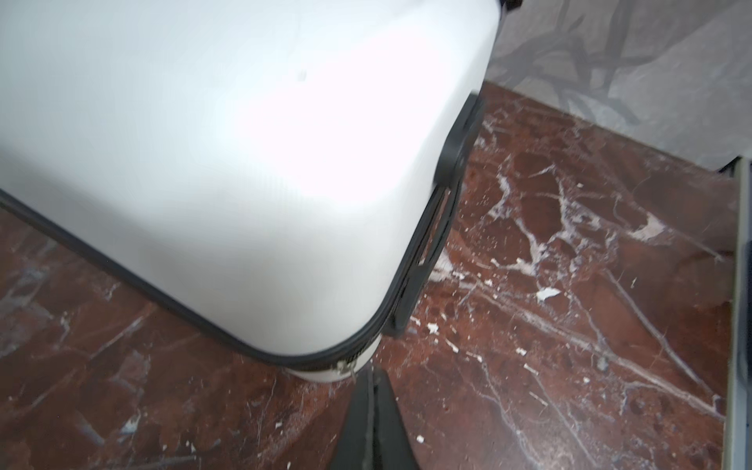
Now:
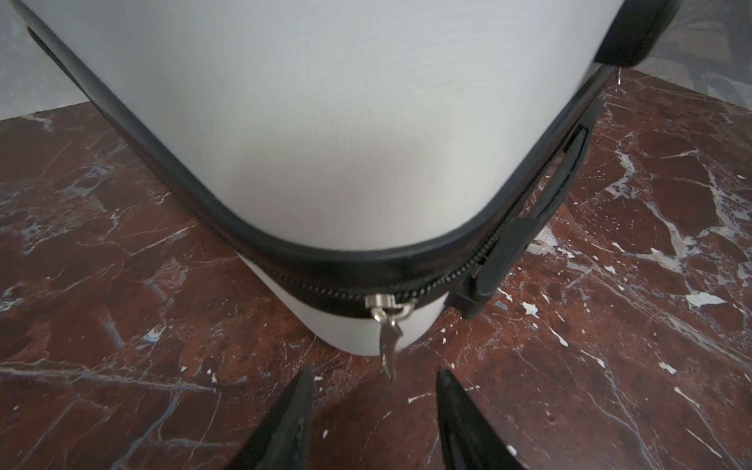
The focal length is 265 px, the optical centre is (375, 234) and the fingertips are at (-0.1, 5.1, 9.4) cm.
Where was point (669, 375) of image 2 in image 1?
[521, 356]
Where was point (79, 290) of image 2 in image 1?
[47, 402]
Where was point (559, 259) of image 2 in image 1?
[453, 282]
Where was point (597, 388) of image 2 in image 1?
[476, 378]
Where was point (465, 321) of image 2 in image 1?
[386, 350]
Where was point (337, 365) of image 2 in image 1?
[292, 409]
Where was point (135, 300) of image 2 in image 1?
[106, 398]
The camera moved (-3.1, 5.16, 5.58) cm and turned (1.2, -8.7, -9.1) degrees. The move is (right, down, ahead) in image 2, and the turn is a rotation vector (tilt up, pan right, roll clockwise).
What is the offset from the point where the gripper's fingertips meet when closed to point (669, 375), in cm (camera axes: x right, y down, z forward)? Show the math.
Same point in image 1: (521, 356)
Lens distortion: small
Corrected for the turn = (521, 356) rotated by (-1.2, 8.7, 9.1) degrees = (556, 403)
Parallax in x = 556 - 669 = -113 px
Pixels from centre = 556 - 375 = 181 px
Depth = (focal length × move right - pixels from centre × move ahead) / parallax = (265 × (-3.1) - 181 × 5.58) / (-113) = (-821.5 - 1009.98) / (-113) = -1831.48 / (-113) = 16.2 cm
Right of the camera ≈ 18.1 cm
Down from the camera ≈ 8.1 cm
From the fingertips = (right, down, depth) - fingertips = (18.1, 8.1, 16.2) - (-0.1, 5.1, 9.4) = (18.2, 3.0, 6.8) cm
Between the fingers? no
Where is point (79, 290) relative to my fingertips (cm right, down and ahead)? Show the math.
Same point in image 1: (47, 402)
Lens distortion: small, but non-square pixels can throw off triangulation
Estimated depth ≈ 18.6 cm
Right of the camera ≈ -20.9 cm
Down from the camera ≈ 3.7 cm
From the fingertips = (right, down, depth) - fingertips = (-20.9, 3.7, 18.6) - (-0.1, 5.1, 9.4) = (-20.8, -1.4, 9.2) cm
Between the fingers? no
